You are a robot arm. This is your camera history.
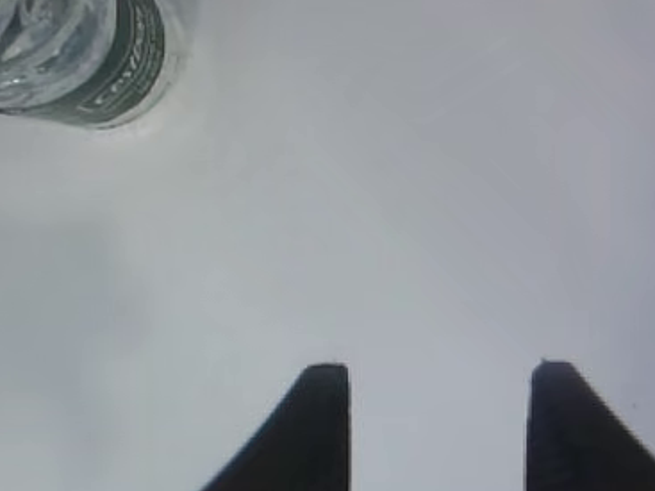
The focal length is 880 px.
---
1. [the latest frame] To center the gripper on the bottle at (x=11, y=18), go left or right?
left
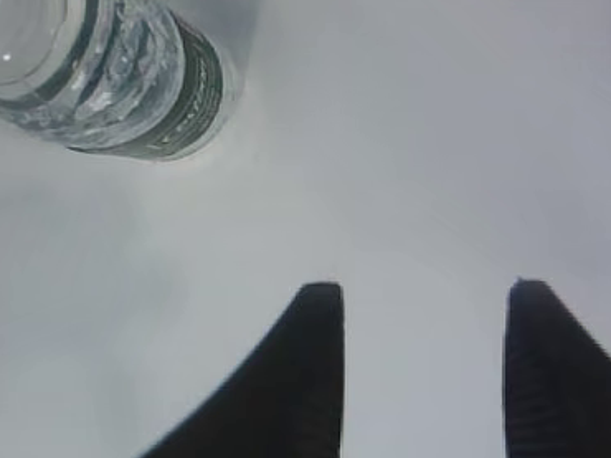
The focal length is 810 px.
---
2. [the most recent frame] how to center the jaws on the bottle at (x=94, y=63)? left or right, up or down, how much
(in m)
0.096m to the left; 0.003m up
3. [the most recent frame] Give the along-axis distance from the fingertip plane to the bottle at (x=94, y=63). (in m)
about 0.131m
